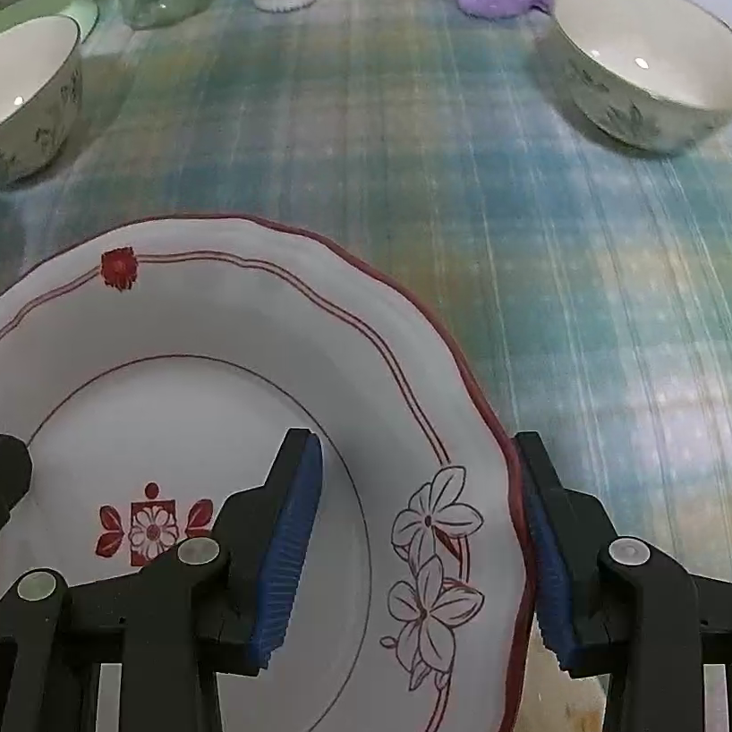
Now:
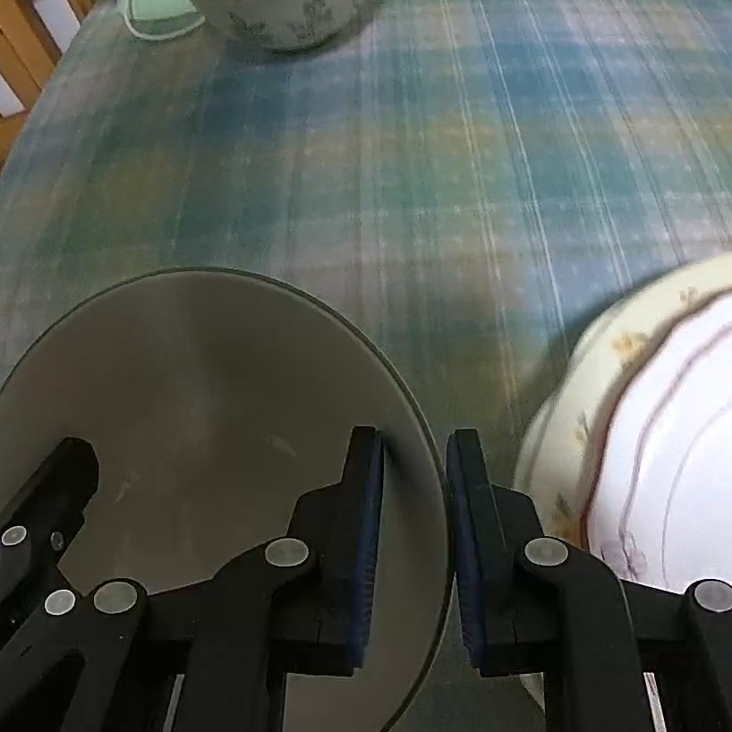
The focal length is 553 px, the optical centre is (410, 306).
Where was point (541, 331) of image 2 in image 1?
hidden
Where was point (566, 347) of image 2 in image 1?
hidden
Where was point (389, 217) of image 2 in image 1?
hidden
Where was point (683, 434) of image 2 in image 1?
hidden
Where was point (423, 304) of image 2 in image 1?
hidden
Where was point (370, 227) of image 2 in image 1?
hidden
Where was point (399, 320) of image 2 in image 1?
hidden
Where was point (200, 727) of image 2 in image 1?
on the gripper
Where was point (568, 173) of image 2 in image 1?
hidden
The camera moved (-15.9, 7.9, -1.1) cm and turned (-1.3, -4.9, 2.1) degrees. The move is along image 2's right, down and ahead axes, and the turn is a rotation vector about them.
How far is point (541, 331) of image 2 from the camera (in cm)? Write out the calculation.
Same point in image 1: hidden, so can't triangulate
Estimated depth ~ 22.0 cm
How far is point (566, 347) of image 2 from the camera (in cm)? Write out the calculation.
Same point in image 1: hidden, so can't triangulate
Estimated depth ~ 21.5 cm
